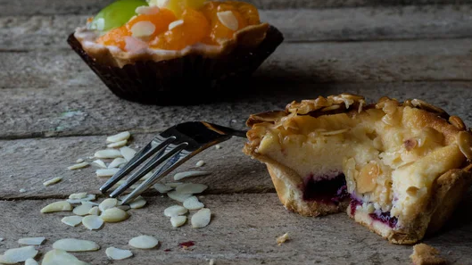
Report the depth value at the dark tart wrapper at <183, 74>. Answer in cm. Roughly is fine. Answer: approx. 44 cm
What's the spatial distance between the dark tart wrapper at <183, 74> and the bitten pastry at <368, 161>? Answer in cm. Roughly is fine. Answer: approx. 11 cm
